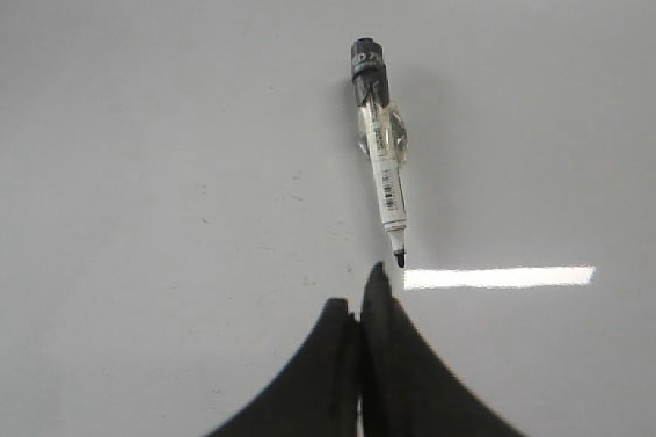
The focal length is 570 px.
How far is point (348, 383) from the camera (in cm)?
9.5
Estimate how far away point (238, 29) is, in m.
0.36
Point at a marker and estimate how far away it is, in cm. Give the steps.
Location: (383, 140)
Endpoints: (371, 39), (396, 261)
Size in the image = √((396 - 371)² + (261 - 39)²) = 223 px
Real size ≈ 13.0 cm
Depth = focal length × real size / size in the image = 570 × 13.0 / 223 = 33.2 cm
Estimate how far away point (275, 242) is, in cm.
34.1
